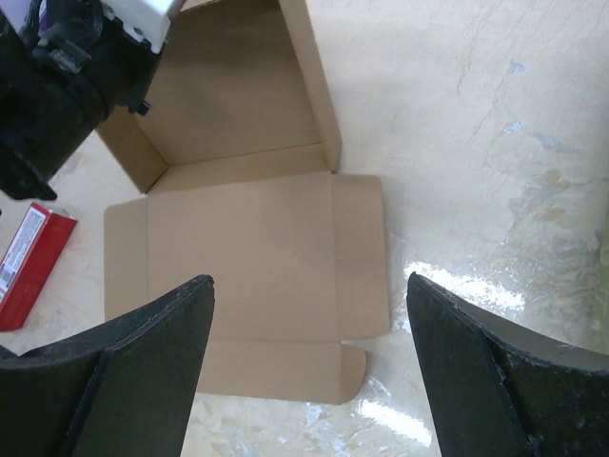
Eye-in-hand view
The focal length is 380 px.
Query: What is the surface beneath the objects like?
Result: The surface is pale, smooth and glossy, with some worn or stained patches.
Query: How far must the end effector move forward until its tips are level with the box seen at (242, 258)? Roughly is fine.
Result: around 0.18 meters
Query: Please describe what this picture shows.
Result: The picture shows an open brown cardboard box on a pale, shiny surface, with a red item bearing a white label at the left, black mechanical equipment at the upper left, and two dark gripper fingers in the foreground.
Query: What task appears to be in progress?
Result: A robotic gripper appears to be handling an open cardboard box, possibly to pack or close it.
